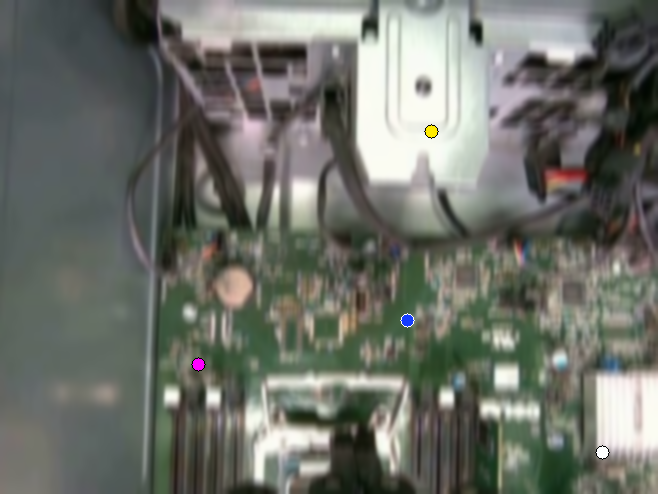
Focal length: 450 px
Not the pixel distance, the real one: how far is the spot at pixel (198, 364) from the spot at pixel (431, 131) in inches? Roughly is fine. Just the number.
6
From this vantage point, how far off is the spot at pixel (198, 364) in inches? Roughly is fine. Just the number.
9
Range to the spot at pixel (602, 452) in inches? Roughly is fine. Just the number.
9
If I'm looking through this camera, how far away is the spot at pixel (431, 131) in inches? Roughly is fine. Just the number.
6
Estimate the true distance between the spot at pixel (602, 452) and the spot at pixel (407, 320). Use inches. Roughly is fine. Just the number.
5
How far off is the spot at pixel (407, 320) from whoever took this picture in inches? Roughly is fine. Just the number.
9
